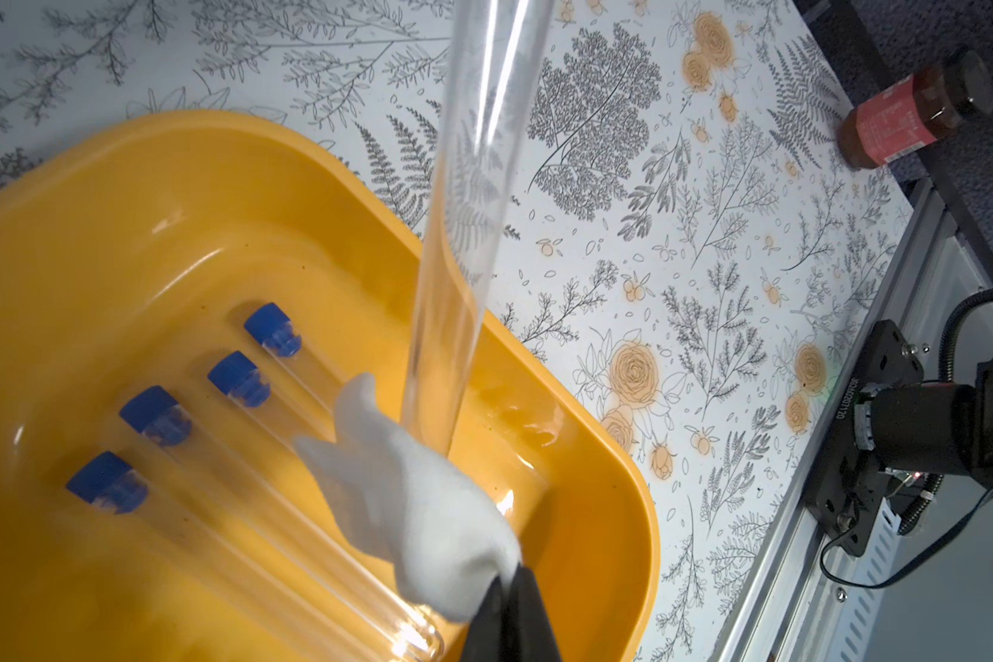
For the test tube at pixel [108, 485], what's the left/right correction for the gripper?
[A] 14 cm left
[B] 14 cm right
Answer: A
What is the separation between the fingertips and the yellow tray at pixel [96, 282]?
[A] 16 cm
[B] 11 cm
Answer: A
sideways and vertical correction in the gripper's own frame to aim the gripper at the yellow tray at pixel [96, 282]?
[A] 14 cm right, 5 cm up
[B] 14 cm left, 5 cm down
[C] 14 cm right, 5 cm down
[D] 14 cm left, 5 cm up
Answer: D
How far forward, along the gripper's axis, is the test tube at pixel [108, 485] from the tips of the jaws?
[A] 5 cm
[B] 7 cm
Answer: A
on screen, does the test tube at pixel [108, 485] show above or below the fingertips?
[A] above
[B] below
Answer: A
